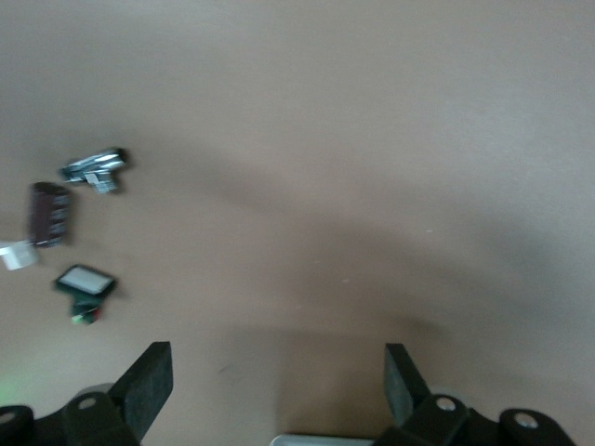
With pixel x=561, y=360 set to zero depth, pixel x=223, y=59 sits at -7cm.
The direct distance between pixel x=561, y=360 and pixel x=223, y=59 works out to 46cm.
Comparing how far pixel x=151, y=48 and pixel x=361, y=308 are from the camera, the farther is pixel x=361, y=308.
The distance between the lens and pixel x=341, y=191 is 34cm.
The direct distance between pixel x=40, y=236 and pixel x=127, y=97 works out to 17cm.
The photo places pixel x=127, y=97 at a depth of 33cm.
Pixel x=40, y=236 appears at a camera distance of 36cm.
